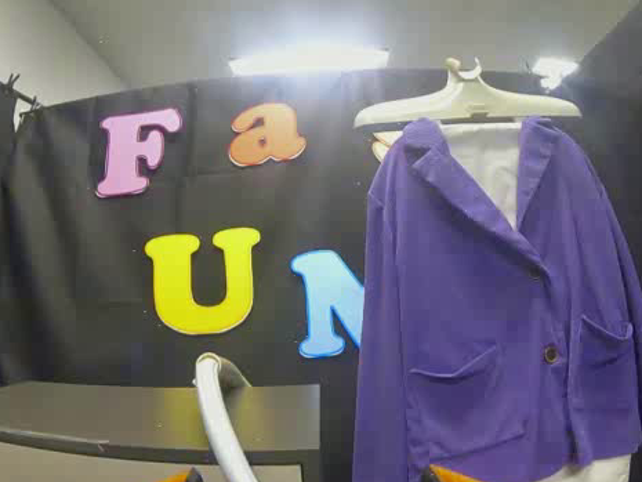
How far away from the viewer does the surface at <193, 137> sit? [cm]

Approximately 125.2 centimetres

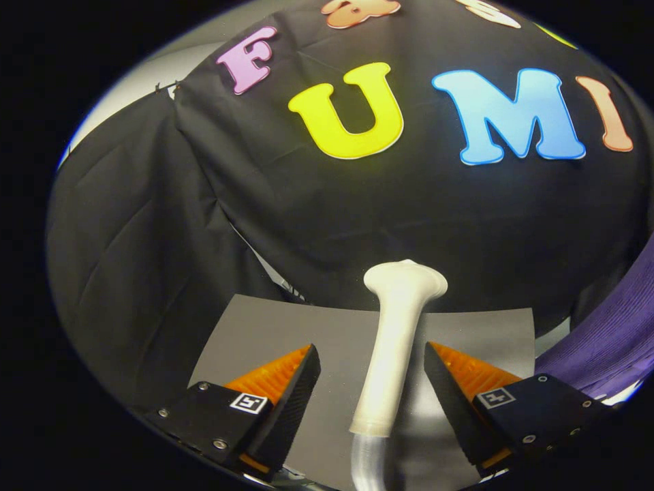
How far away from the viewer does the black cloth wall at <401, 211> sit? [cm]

Approximately 60.3 centimetres

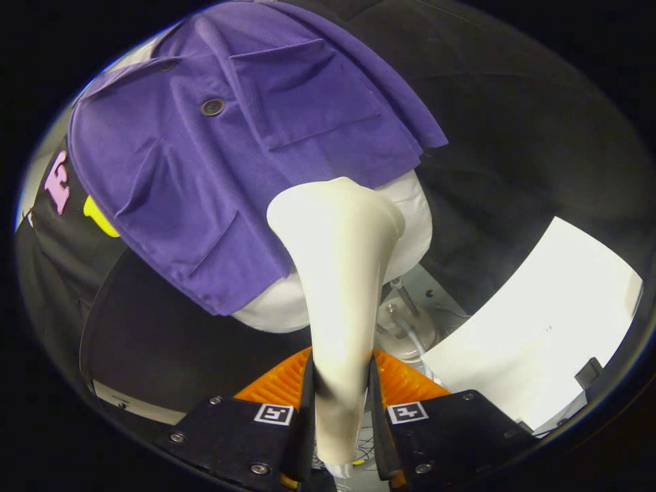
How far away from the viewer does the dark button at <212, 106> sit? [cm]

Approximately 14.9 centimetres

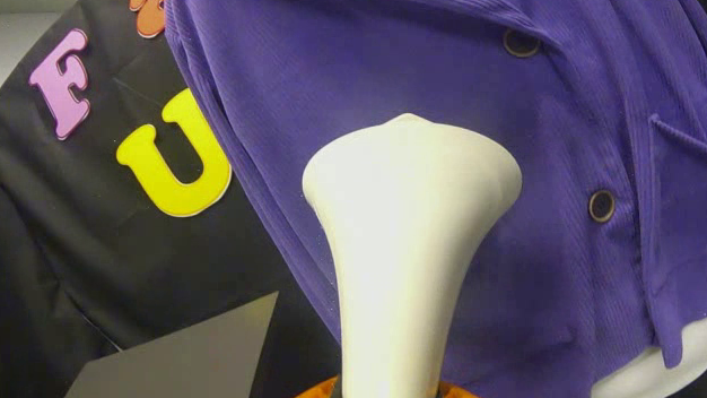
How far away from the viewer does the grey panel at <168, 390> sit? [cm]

Approximately 31.3 centimetres

